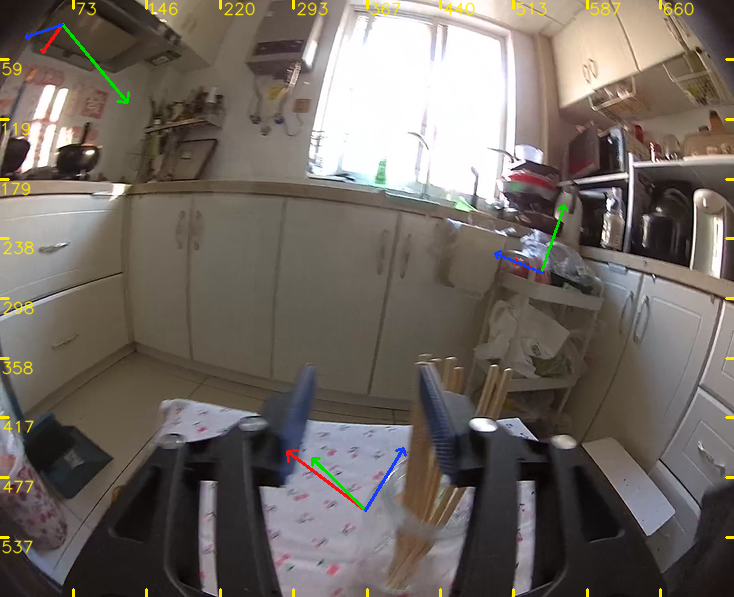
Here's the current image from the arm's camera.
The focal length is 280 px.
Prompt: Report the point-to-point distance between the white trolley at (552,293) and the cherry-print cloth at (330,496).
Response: Approximately 717 millimeters

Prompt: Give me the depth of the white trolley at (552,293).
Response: Approximately 648 millimeters

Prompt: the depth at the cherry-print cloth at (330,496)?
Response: Approximately 232 millimeters

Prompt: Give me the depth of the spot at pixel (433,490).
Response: Approximately 141 millimeters

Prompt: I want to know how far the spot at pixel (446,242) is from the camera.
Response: Approximately 811 millimeters

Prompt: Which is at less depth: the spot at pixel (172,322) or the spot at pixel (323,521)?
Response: The spot at pixel (323,521)

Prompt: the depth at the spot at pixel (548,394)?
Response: Approximately 831 millimeters

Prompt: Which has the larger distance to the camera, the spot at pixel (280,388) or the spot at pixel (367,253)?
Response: The spot at pixel (280,388)

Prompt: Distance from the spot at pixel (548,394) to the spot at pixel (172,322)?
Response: Approximately 1490 millimeters

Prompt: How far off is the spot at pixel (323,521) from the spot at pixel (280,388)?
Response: Approximately 891 millimeters

